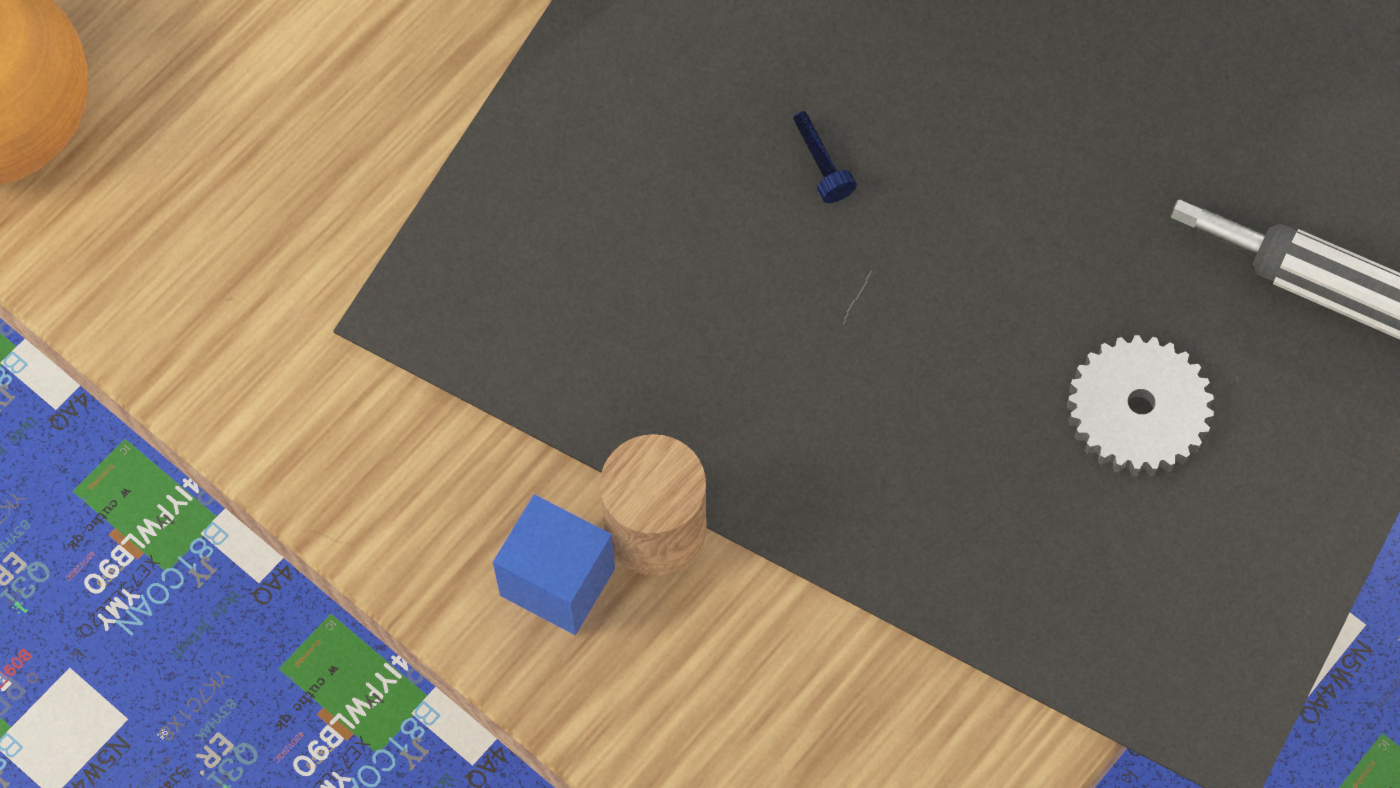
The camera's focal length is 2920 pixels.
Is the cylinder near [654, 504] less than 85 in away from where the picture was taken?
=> yep
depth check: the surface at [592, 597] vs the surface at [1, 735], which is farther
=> the surface at [1, 735]
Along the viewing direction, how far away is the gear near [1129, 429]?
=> 42.1 in
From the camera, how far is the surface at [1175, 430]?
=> 42.1 in
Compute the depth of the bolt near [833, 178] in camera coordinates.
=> 43.4 in
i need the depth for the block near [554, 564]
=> 40.2 in
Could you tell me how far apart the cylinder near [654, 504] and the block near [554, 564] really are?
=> 1.6 in
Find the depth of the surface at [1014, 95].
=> 44.6 in
